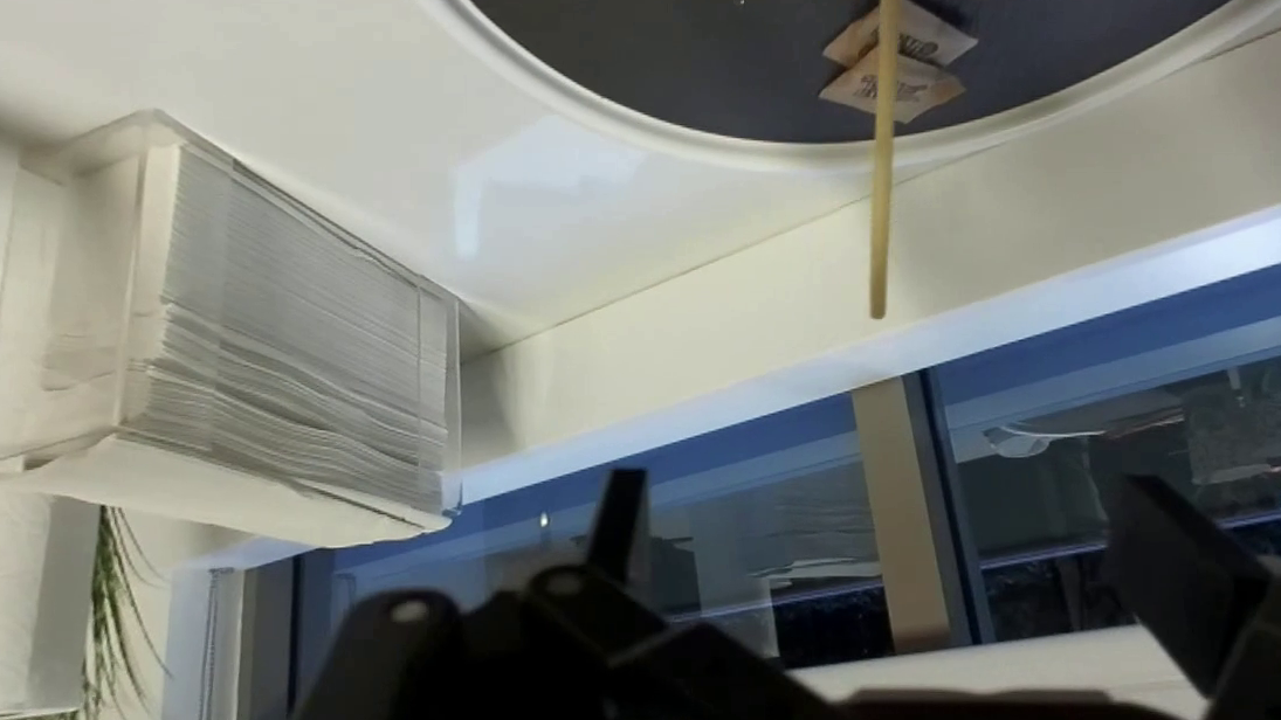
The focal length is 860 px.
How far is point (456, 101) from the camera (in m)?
0.46
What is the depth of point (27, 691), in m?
0.51
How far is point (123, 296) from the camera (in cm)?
43.9
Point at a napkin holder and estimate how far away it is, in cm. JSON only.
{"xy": [301, 337], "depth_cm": 52.6}
